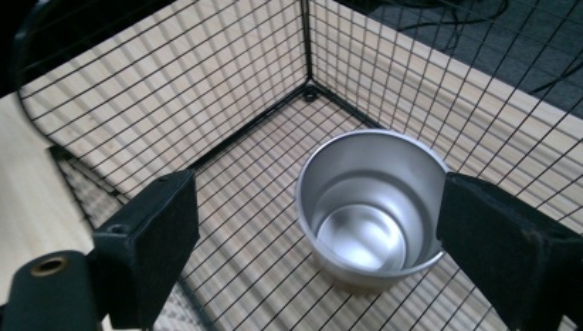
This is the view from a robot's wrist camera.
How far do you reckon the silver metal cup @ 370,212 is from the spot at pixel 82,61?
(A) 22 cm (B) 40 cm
B

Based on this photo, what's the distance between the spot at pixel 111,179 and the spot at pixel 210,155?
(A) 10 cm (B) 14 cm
A

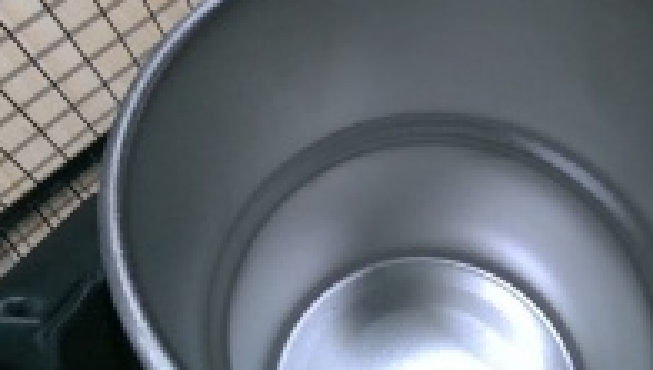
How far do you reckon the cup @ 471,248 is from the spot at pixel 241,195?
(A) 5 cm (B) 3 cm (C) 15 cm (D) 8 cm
A

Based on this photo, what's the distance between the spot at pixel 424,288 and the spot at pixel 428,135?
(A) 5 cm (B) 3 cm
B

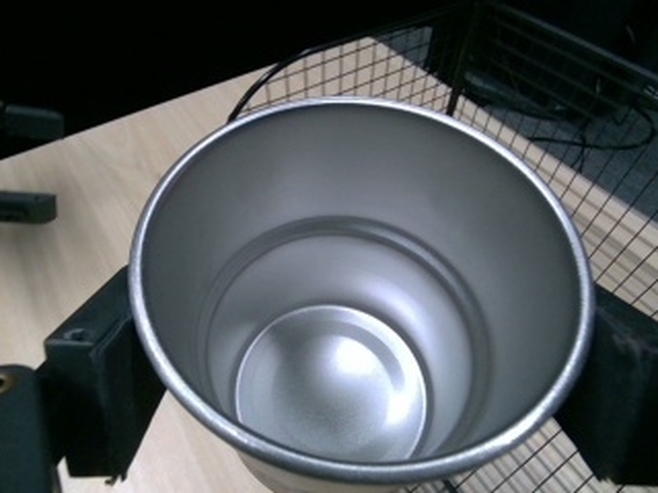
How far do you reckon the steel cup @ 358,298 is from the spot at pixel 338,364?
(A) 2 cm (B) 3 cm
A

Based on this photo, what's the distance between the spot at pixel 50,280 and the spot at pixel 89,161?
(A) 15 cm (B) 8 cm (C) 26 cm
A

